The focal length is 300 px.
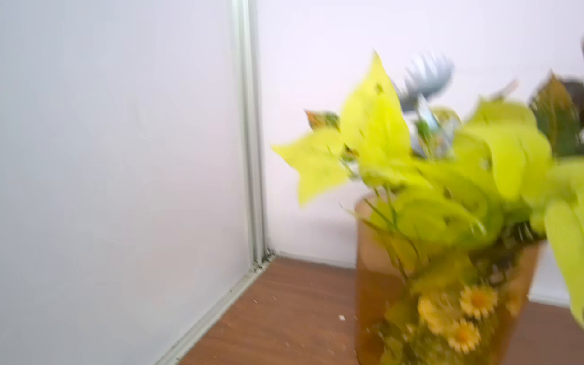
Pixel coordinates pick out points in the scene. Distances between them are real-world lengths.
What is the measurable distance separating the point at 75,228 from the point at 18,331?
0.09m

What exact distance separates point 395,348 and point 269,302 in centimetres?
21.5

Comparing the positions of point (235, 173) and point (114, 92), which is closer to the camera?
point (114, 92)

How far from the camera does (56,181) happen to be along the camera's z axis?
0.26m

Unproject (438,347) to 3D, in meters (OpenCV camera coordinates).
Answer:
(0.129, 0.137, 0.257)

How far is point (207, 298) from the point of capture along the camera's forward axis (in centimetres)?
45.2

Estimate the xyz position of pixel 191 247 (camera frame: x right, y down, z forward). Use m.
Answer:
(-0.145, 0.091, 0.426)

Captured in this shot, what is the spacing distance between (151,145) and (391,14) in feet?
1.16

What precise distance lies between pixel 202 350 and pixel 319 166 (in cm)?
27.3

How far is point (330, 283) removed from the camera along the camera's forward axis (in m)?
0.49

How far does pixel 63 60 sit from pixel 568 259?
1.264 ft

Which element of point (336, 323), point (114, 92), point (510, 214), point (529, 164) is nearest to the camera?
point (529, 164)

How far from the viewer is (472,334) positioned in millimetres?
245

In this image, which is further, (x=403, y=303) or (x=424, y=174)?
(x=403, y=303)

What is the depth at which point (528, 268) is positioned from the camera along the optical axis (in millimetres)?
231

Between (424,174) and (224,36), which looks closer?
(424,174)

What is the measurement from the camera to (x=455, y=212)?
211 millimetres

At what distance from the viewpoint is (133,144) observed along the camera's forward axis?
13.20 inches

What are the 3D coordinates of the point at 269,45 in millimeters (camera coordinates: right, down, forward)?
(-38, -199, 516)

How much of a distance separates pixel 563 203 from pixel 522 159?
3.1cm

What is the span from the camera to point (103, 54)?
303mm

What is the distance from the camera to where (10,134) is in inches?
9.12

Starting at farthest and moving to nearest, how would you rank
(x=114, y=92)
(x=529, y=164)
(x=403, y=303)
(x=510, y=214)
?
(x=114, y=92) > (x=403, y=303) > (x=510, y=214) > (x=529, y=164)
